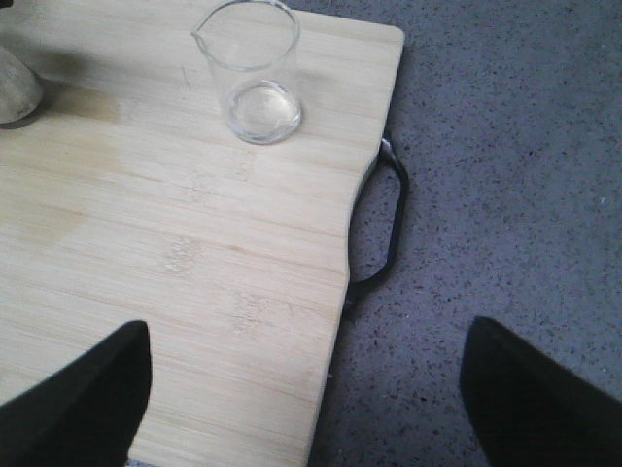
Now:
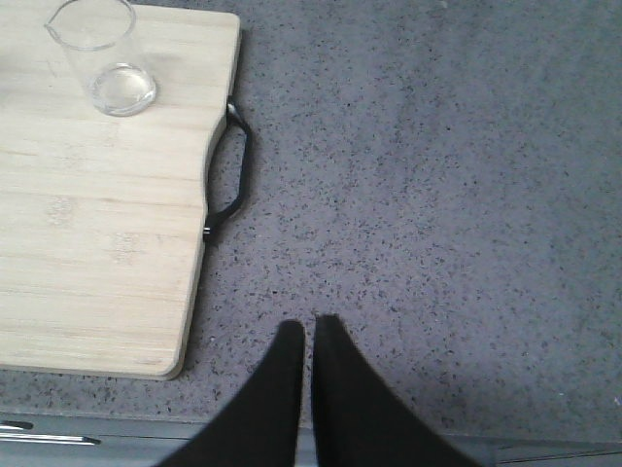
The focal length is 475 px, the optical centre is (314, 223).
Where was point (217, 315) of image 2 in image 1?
[348, 419]
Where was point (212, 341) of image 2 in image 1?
[340, 453]
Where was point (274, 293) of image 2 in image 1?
[422, 400]
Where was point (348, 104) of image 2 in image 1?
[530, 152]
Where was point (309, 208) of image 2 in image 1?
[473, 288]
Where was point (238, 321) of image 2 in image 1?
[374, 432]
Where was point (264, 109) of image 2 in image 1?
[422, 148]
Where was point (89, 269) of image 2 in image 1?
[206, 336]
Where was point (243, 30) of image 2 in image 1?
[404, 47]
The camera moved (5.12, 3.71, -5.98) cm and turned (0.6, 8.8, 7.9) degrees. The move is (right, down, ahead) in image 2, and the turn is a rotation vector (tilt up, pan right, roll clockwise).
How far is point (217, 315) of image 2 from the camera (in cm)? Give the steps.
Same point in image 1: (348, 419)
Lens distortion: small
Corrected for the turn = (348, 419) rotated by (-0.6, -8.8, -7.9) degrees = (302, 423)
Disparity in y = 423 - 315 = 108 px
Pixels from centre = 423 - 223 = 200 px
Depth = (focal length * move down - pixels from centre * move ahead) / disparity = (475 * 3.71 - 200 * (-5.98)) / 108 = (1762.25 - (-1196)) / 108 = 2958.25 / 108 = 27.4 cm
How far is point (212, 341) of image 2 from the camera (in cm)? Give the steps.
Same point in image 1: (340, 453)
Lens distortion: small
Corrected for the turn = (340, 453) rotated by (-0.6, -8.8, -7.9) degrees = (299, 458)
Disparity in y = 458 - 341 = 117 px
Pixels from centre = 458 - 223 = 235 px
Depth = (focal length * move down - pixels from centre * move ahead) / disparity = (475 * 3.71 - 235 * (-5.98)) / 117 = (1762.25 - (-1405.3)) / 117 = 3167.55 / 117 = 27.1 cm
